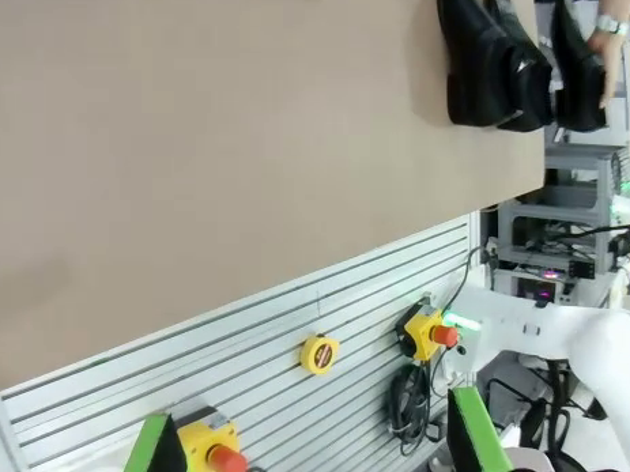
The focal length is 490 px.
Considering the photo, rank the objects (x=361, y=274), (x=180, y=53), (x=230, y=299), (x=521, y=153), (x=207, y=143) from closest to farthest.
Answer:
(x=180, y=53)
(x=207, y=143)
(x=230, y=299)
(x=361, y=274)
(x=521, y=153)

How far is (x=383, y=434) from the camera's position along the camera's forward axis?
36.68 inches

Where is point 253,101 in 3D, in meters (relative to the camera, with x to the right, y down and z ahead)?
(-0.058, -0.129, 0.459)

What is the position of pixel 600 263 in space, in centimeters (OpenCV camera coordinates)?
(150.2, 11.9, 229.9)

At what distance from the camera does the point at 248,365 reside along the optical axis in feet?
2.198

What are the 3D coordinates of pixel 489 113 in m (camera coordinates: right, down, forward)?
(0.249, -0.178, 0.667)

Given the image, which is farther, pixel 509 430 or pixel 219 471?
pixel 509 430

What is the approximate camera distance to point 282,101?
48.3 centimetres

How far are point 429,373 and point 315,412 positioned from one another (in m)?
0.296

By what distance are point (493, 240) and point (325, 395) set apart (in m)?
2.301

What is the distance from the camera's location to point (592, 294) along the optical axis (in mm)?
2369

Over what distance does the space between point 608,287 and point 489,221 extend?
2.790 ft

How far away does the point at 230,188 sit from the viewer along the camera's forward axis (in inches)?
17.75

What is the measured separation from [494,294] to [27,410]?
2.872 ft

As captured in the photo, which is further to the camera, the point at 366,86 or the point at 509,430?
the point at 509,430

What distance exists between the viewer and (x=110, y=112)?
14.15 inches

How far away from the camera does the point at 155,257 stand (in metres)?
0.403

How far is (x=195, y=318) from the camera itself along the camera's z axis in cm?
60.1

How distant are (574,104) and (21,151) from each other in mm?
773

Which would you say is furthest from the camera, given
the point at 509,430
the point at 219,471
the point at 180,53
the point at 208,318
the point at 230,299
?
the point at 509,430

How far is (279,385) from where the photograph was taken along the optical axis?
0.717 m

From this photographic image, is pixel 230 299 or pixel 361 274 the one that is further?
pixel 361 274

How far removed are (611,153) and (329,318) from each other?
2217 mm
